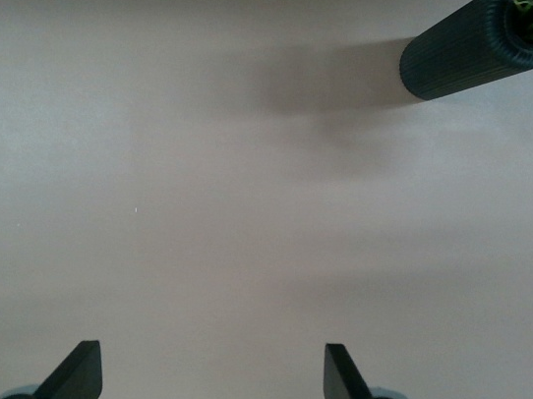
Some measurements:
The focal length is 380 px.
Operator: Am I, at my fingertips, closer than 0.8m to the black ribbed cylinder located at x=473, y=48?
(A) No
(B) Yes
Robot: B
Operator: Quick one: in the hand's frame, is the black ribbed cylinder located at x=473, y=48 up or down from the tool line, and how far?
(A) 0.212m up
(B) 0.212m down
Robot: A
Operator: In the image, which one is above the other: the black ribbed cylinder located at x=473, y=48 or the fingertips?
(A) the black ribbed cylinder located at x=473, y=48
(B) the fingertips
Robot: A
